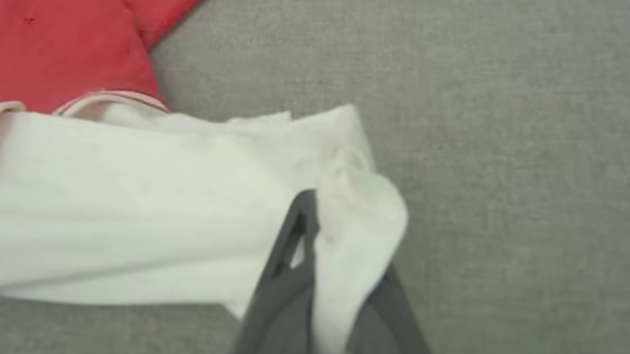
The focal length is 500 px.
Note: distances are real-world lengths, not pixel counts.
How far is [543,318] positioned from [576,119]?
70 mm

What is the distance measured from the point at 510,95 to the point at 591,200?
0.151 ft

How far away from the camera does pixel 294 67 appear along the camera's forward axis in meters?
0.193

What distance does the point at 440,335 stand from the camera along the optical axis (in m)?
0.130

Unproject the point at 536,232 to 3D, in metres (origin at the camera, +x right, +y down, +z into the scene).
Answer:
(0.064, 0.016, 0.141)

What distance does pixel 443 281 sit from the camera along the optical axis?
0.137 metres

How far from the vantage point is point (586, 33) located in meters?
0.182

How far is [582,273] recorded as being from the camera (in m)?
0.133

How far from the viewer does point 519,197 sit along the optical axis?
147mm

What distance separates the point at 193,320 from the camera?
14.2 centimetres

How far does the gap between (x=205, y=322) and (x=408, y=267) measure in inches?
2.37

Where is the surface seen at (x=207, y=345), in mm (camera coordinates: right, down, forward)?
(-30, 47, 137)

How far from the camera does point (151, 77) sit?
0.198 m

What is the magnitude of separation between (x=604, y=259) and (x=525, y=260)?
0.022 metres

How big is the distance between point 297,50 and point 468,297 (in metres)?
0.117

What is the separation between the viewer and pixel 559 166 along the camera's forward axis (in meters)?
0.152

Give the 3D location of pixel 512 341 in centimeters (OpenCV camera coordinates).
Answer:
(5.2, 4.3, 12.7)
